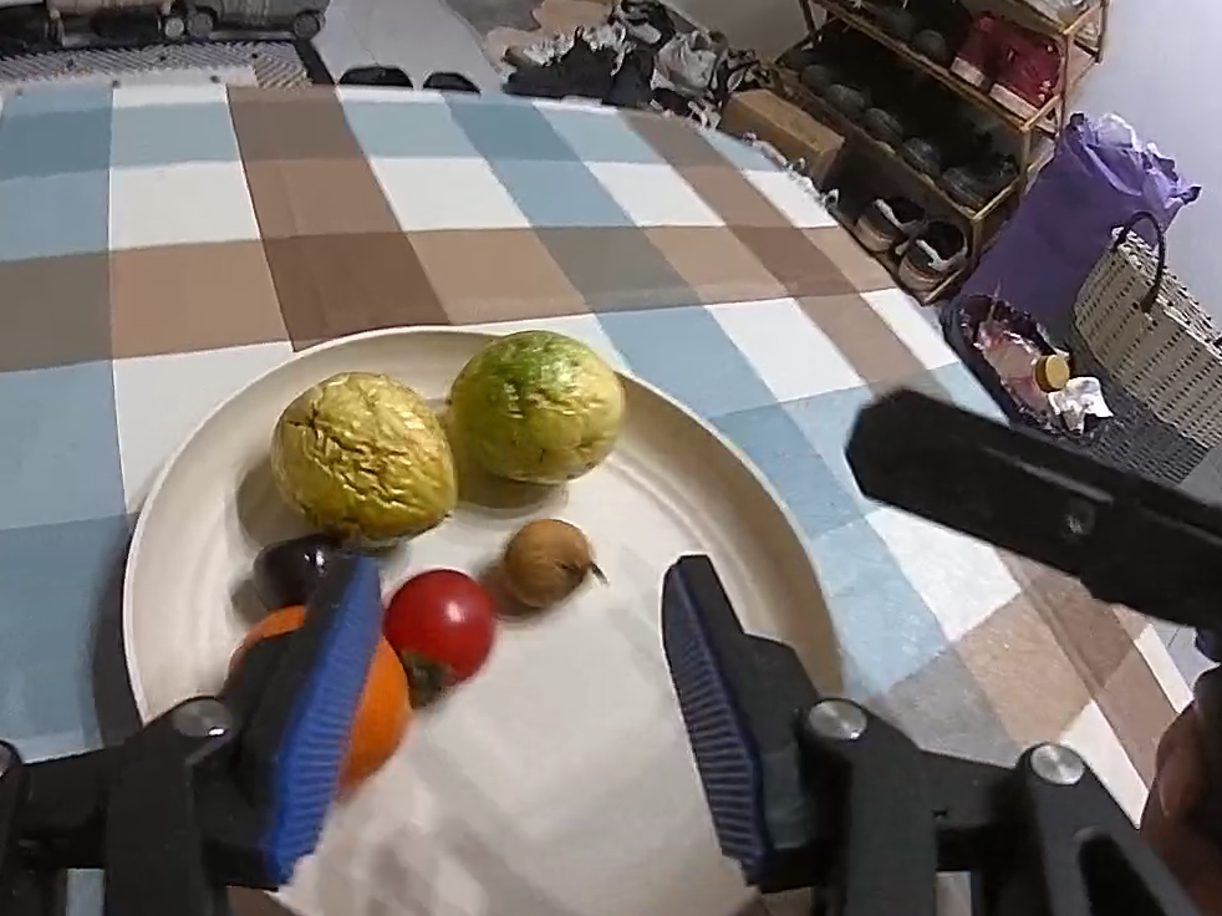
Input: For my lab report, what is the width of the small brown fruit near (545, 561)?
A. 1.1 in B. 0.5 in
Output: A
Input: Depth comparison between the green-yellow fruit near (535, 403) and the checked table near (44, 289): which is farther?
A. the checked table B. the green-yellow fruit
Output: A
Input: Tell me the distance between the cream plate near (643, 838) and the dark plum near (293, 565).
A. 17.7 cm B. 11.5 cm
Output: B
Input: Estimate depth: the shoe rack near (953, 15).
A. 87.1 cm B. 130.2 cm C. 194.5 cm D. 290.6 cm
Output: B
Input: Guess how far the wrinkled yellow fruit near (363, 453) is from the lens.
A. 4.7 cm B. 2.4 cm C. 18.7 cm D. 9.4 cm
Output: C
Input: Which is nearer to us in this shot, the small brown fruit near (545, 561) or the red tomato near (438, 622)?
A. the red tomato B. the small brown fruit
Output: A
